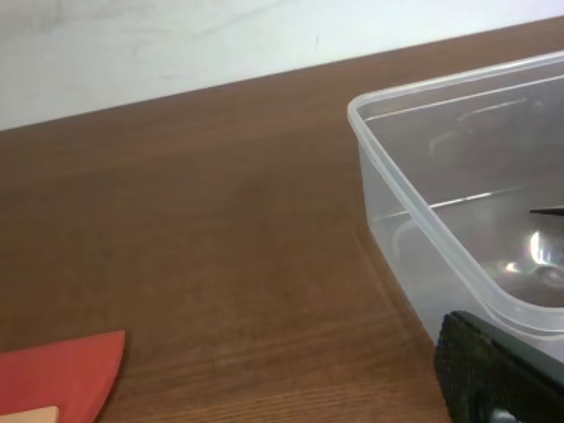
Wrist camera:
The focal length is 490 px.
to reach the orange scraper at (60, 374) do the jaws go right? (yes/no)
no
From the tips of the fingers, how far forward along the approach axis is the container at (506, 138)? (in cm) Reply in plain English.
The remaining forward travel before the fingers are even with the container at (506, 138) is 23.4 cm.
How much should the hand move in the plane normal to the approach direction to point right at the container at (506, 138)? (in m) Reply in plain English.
In gripper coordinates, pointing the fingers straight at the container at (506, 138) calls for a shift of 0.201 m right and 0.055 m down.
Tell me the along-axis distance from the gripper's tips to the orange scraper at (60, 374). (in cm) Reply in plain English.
Along the tool axis, the orange scraper at (60, 374) sits beyond the tool tip by 13.2 cm.
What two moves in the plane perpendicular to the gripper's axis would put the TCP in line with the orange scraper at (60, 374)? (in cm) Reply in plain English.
To center the orange scraper at (60, 374) on the tool axis, the gripper moves 8.8 cm left and 16.3 cm down.
